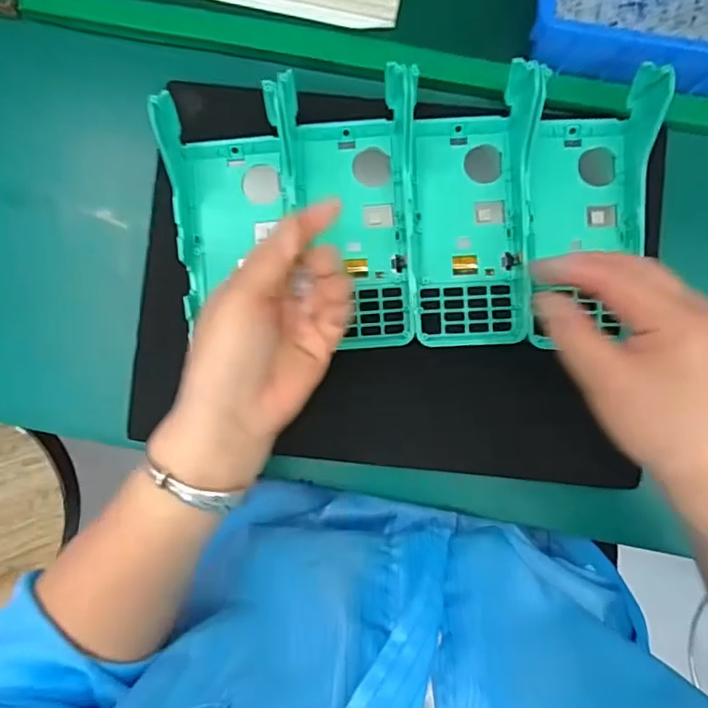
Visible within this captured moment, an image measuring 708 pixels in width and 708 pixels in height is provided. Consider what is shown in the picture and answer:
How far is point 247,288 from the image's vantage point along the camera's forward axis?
0.275 meters

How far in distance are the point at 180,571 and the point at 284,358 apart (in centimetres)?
13.2

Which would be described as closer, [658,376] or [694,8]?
[658,376]

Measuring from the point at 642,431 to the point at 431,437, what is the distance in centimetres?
21.0

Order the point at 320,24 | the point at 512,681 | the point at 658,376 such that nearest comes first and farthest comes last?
the point at 512,681 < the point at 658,376 < the point at 320,24

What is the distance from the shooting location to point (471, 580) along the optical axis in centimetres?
25.3

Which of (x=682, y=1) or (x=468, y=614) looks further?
(x=682, y=1)

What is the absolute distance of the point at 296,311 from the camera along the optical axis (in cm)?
30.5

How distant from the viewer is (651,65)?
332mm

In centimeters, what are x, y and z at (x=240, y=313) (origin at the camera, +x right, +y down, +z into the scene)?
(-5.7, -2.0, 27.3)

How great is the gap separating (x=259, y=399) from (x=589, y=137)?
0.936 ft

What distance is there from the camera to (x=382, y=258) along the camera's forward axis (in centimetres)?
36.7

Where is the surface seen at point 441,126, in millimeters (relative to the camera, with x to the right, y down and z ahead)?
(60, -155, 368)

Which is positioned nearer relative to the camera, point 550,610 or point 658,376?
point 658,376

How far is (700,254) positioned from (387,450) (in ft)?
0.947

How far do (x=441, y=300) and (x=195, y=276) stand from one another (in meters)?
0.169

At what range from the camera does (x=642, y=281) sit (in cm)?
24.8

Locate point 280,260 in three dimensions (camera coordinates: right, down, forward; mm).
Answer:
(-40, -50, 289)

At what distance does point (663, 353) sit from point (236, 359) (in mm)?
198

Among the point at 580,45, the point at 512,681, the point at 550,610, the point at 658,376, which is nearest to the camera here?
the point at 512,681

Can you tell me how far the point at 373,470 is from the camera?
443 mm

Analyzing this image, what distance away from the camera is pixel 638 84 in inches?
13.42

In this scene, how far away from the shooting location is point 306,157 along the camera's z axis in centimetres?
37.1
